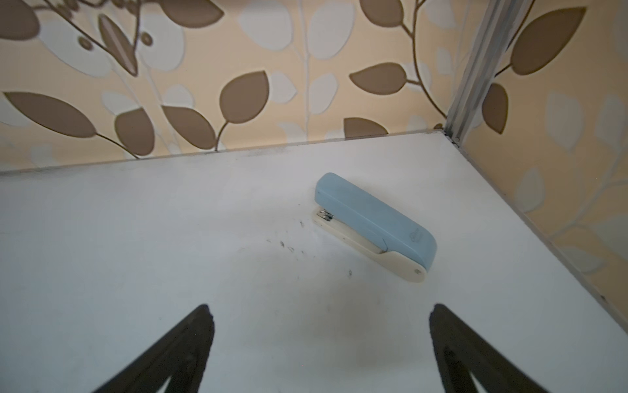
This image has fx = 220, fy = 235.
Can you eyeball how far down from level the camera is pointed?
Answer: about 45 deg
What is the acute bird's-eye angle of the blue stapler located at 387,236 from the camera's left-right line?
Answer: about 39 deg
